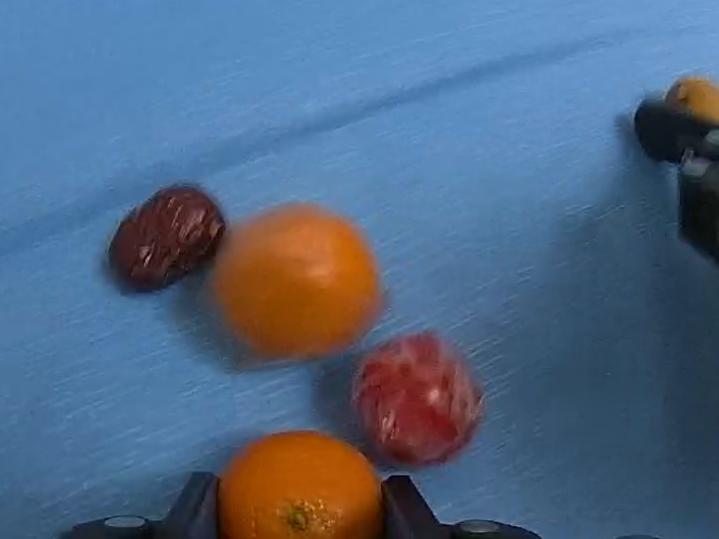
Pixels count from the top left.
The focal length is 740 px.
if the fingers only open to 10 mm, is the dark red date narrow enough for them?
No.

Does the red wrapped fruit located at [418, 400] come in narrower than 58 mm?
Yes.

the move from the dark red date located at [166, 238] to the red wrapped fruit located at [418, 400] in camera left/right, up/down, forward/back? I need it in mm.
right: 57, down: 36 and back: 26

